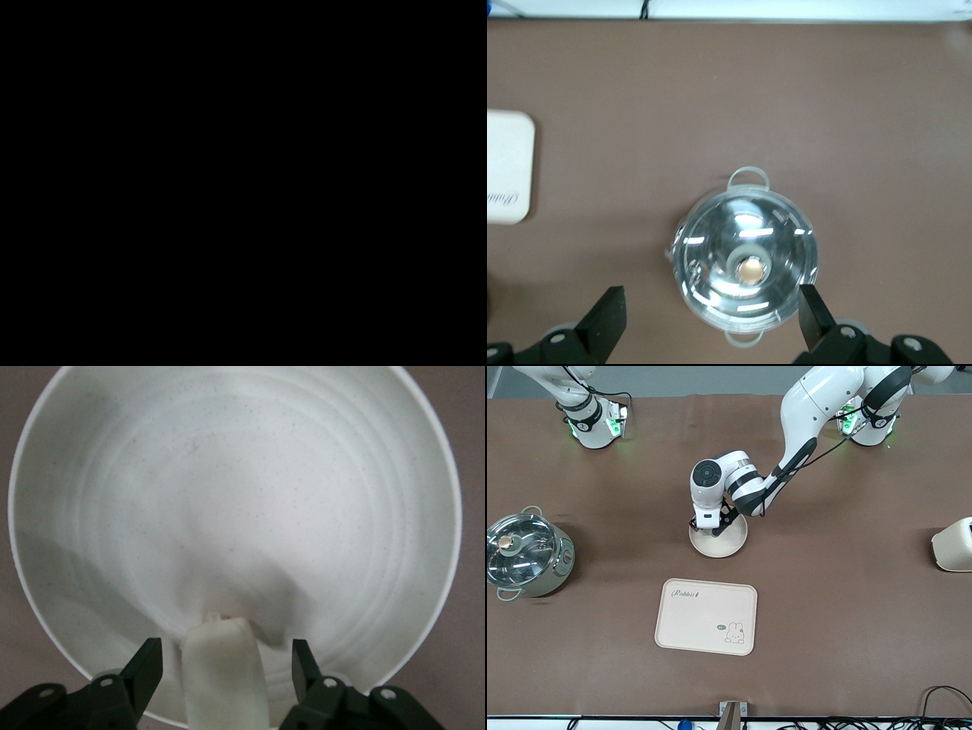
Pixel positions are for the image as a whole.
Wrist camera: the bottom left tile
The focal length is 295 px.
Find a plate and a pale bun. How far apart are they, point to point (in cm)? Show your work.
Plate: at (235, 495), depth ~ 14.6 cm
Pale bun: at (225, 673), depth ~ 13.7 cm
Offset across the image ~ 8.5 cm
Depth offset = 14.6 - 13.7 = 0.9 cm
Straight-line distance = sqrt(offset across the image**2 + depth offset**2) = sqrt(8.5**2 + 0.9**2) = 8.5 cm
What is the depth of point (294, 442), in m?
0.138
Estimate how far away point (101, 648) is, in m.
0.164
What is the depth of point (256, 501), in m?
0.147
